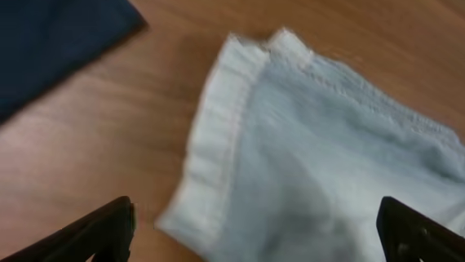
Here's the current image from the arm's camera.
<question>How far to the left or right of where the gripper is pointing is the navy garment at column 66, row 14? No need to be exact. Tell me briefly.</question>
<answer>13 centimetres to the left, approximately.</answer>
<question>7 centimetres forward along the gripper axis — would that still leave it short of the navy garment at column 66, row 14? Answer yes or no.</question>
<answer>Yes</answer>
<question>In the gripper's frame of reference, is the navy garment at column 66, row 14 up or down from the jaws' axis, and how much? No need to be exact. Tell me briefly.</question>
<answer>Go 6 centimetres up.</answer>
